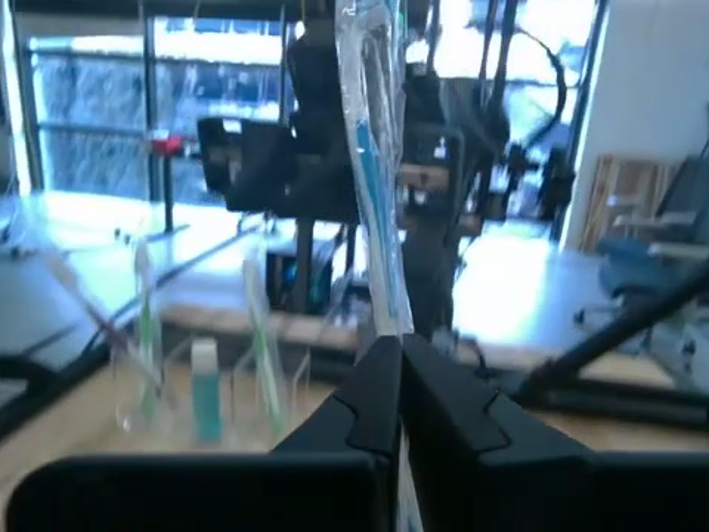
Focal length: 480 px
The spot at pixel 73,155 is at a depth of 4.7 m.
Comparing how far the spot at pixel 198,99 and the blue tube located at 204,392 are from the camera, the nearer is the blue tube located at 204,392.
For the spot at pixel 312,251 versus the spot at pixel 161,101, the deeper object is the spot at pixel 161,101.
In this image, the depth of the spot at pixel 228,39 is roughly 4.3 m.
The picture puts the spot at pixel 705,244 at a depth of 2.1 m.
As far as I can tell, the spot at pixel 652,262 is 2.3 m from the camera.
